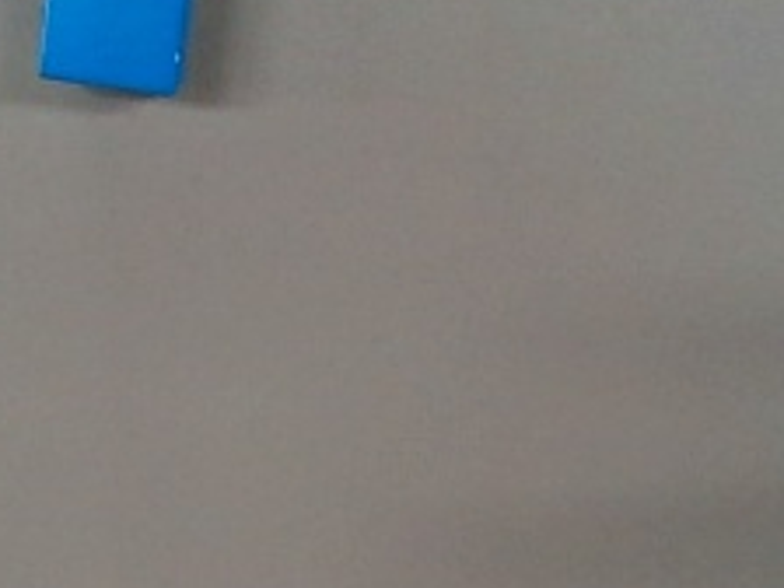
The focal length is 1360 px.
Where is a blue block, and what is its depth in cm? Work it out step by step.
Pixel: (120, 1)
Edges: (46, 7), (188, 27)
Apparent size = sqrt((188 - 46)**2 + (27 - 7)**2) = 143 px
Physical size ~ 5.0 cm
Depth = focal length * physical size / apparent size = 1360 * 5.0 / 143 = 47.6 cm
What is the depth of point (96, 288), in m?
0.561
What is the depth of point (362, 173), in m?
0.548
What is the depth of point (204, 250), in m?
0.557
